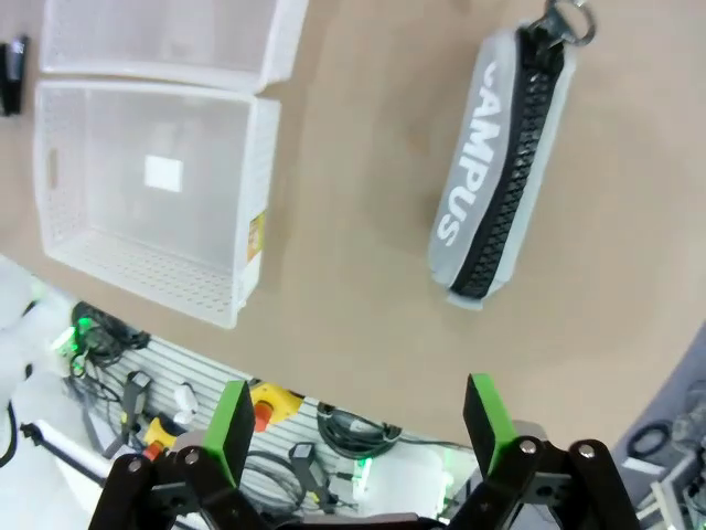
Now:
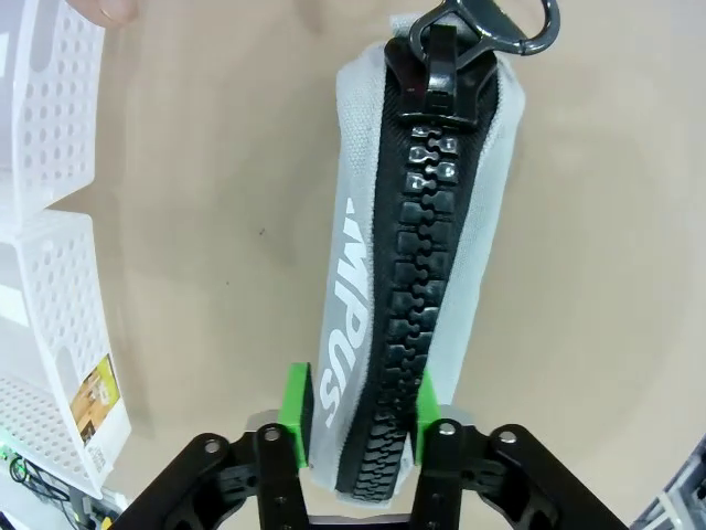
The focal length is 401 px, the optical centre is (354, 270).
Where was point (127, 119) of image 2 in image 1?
[326, 42]
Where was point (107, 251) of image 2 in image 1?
[287, 129]
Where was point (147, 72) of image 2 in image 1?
[346, 15]
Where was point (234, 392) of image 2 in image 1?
[364, 243]
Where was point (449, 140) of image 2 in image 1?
[545, 75]
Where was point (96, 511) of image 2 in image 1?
[145, 413]
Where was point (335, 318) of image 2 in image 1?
[457, 180]
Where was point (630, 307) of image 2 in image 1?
[635, 211]
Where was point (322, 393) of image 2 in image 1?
[440, 232]
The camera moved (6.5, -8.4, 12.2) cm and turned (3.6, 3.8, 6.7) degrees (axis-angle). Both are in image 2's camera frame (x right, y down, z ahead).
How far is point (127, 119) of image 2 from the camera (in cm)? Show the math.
In image 1: (326, 42)
Lens distortion: too large to triangulate
Estimated depth ≈ 19.4 cm
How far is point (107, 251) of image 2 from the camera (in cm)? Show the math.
In image 1: (287, 129)
Lens distortion: too large to triangulate
Estimated depth ≈ 22.8 cm
